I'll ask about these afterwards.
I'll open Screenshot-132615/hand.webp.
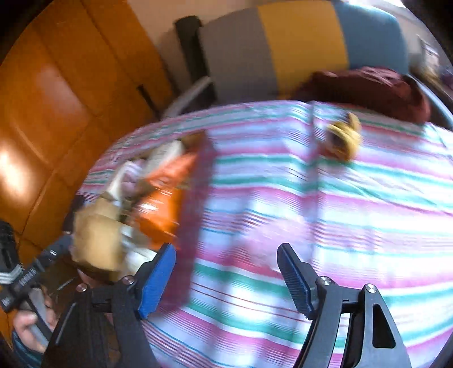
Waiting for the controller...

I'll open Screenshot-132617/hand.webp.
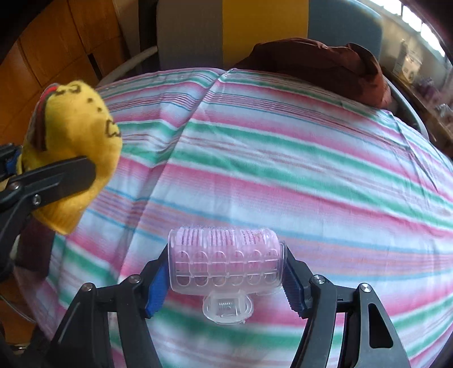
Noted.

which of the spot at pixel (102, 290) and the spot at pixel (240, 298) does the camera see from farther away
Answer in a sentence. In terms of distance to the camera, between the spot at pixel (102, 290) and the spot at pixel (240, 298) the larger belongs to the spot at pixel (240, 298).
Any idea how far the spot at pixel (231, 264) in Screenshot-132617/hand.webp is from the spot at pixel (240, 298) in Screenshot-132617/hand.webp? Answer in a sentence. The direct distance between the spot at pixel (231, 264) in Screenshot-132617/hand.webp and the spot at pixel (240, 298) in Screenshot-132617/hand.webp works out to 3cm.
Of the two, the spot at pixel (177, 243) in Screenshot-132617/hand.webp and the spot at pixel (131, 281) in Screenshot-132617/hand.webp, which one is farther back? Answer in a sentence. For the spot at pixel (177, 243) in Screenshot-132617/hand.webp versus the spot at pixel (131, 281) in Screenshot-132617/hand.webp, the deeper object is the spot at pixel (177, 243) in Screenshot-132617/hand.webp.
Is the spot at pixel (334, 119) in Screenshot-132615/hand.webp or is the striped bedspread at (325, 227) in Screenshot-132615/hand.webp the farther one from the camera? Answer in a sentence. Checking the spot at pixel (334, 119) in Screenshot-132615/hand.webp against the striped bedspread at (325, 227) in Screenshot-132615/hand.webp, the farther from the camera turns out to be the spot at pixel (334, 119) in Screenshot-132615/hand.webp.
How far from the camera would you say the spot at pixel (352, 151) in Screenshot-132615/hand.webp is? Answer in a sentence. The spot at pixel (352, 151) in Screenshot-132615/hand.webp is at a depth of 19cm.
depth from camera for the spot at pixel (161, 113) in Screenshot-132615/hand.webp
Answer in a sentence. The spot at pixel (161, 113) in Screenshot-132615/hand.webp sits 114cm from the camera.
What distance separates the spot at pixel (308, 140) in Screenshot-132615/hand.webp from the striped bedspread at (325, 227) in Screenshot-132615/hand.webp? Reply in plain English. Straight-line distance, the spot at pixel (308, 140) in Screenshot-132615/hand.webp to the striped bedspread at (325, 227) in Screenshot-132615/hand.webp: 16cm.
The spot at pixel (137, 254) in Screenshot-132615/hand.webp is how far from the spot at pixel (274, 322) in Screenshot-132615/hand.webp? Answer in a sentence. The vector from the spot at pixel (274, 322) in Screenshot-132615/hand.webp to the spot at pixel (137, 254) in Screenshot-132615/hand.webp has a length of 16cm.
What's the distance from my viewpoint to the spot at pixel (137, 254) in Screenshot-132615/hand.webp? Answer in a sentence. The camera's distance to the spot at pixel (137, 254) in Screenshot-132615/hand.webp comes out to 15cm.
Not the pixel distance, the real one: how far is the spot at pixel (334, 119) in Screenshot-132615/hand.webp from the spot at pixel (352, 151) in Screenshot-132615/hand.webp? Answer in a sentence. The actual distance between the spot at pixel (334, 119) in Screenshot-132615/hand.webp and the spot at pixel (352, 151) in Screenshot-132615/hand.webp is close to 13cm.
